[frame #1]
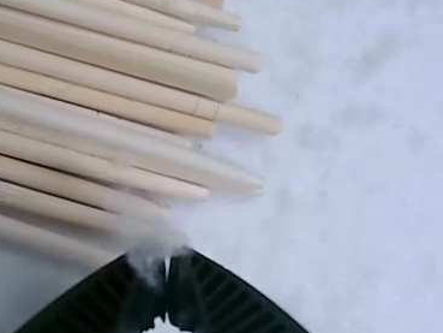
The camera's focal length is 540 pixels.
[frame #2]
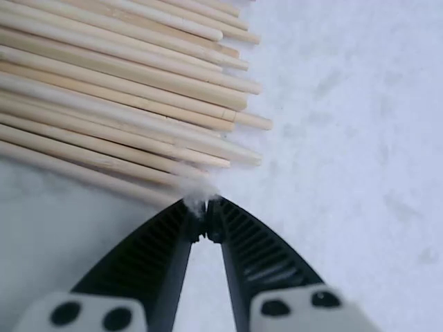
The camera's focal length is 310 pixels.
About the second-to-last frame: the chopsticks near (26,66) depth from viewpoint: 14.3 centimetres.
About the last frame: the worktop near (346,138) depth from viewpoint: 17.0 centimetres.
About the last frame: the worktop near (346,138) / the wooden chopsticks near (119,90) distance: 11.9 centimetres.
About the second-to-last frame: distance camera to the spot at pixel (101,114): 14.6 centimetres.
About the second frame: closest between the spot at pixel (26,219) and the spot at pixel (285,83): The spot at pixel (26,219).
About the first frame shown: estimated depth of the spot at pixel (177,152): 14.9 centimetres.
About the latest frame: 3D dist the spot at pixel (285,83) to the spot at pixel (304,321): 12.4 centimetres.
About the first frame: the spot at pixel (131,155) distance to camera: 14.7 centimetres.
